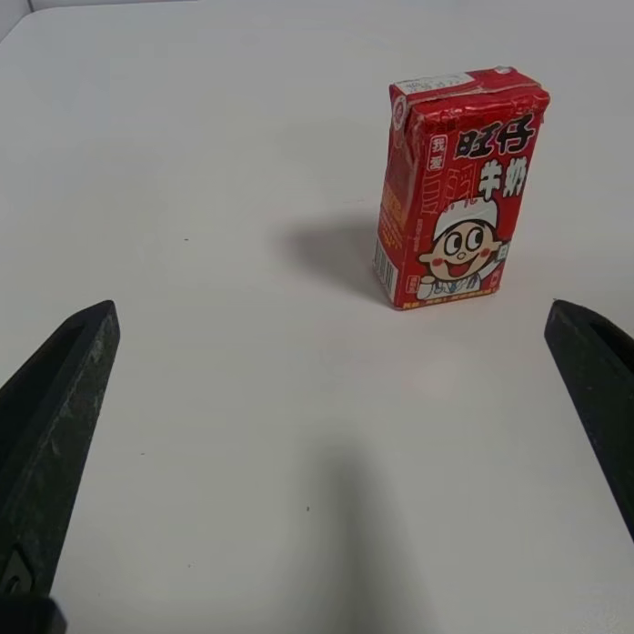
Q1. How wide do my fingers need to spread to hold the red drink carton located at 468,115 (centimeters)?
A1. 5.0

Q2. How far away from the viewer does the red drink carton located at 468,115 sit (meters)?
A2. 0.190

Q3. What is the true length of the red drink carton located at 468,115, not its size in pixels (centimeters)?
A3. 8.8

